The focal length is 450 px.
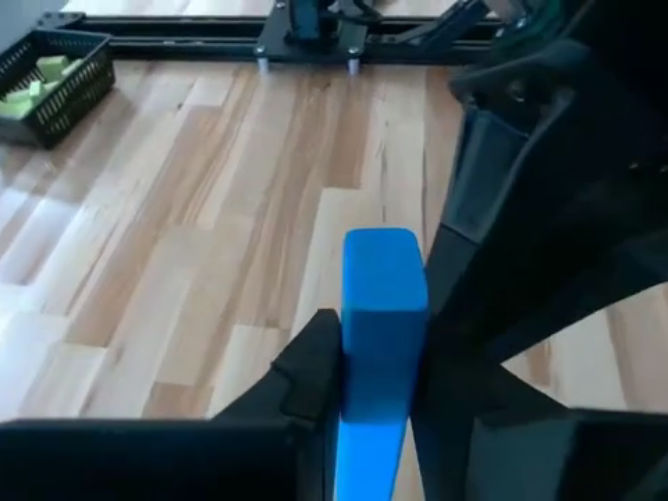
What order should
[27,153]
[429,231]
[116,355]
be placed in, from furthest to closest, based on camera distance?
1. [27,153]
2. [429,231]
3. [116,355]

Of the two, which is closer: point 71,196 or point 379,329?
point 379,329

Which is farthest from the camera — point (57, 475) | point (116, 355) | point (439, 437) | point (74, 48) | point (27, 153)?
point (74, 48)

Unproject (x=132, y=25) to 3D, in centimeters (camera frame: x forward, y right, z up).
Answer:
(58.6, -26.3, 29.4)

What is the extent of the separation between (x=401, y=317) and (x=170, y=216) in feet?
1.191

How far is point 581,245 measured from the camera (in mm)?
118

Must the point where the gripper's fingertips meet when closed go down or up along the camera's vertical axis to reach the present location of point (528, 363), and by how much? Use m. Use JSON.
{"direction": "down", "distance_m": 0.056}

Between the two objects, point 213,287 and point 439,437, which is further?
point 213,287

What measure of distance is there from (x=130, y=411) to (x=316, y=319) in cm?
25.8

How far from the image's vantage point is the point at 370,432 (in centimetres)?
9.5

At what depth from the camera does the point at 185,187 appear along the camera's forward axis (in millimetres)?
423

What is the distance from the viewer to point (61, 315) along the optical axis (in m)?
0.348

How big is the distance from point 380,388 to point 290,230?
0.304 m

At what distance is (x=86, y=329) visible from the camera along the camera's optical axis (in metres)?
0.339

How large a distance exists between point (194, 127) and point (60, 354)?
10.28 inches

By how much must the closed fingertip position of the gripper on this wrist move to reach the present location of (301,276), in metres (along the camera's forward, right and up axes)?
(0.246, -0.035, 0.000)

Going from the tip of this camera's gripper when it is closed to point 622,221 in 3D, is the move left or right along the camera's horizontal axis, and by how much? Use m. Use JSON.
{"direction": "right", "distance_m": 0.064}

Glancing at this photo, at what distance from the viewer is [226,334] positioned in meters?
0.329

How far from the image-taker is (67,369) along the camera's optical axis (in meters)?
0.320

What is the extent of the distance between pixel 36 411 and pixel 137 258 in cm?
13.3

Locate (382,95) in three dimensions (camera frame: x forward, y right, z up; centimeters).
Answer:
(48.8, 5.2, 16.8)

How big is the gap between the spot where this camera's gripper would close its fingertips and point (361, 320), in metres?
0.032

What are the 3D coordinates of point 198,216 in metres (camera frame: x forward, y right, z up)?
(0.400, -0.121, 0.030)

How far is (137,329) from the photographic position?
33.7 cm

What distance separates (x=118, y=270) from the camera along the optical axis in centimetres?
37.0

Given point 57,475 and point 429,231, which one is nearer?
point 57,475

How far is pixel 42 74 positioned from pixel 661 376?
2.208ft
